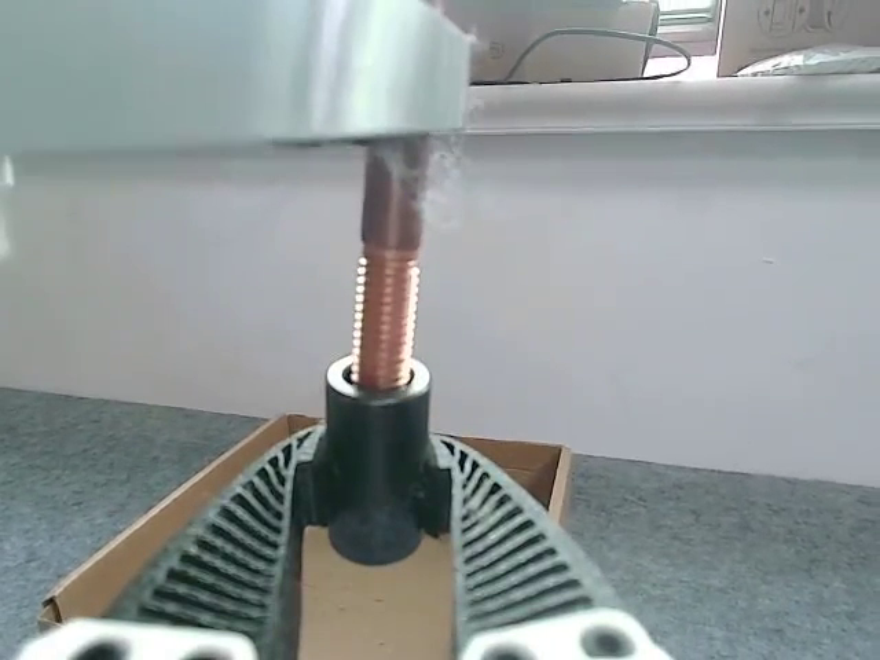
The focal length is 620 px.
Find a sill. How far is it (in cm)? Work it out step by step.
Pixel: (829, 102)
Opposite edges: (673, 79), (674, 132)
Size in the image = √((674 − 673)² + (132 − 79)²) = 53 px
Physical size ≈ 2.9 cm
Distance = focal length × physical size ÷ size in the image = 620 × 2.9 ÷ 53 = 33.9 cm
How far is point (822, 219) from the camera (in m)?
0.372
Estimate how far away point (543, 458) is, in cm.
34.8
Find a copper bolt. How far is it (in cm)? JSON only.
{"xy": [392, 220], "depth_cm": 9.2}
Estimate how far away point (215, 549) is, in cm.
8.9
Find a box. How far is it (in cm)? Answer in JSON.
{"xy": [347, 594], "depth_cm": 34.3}
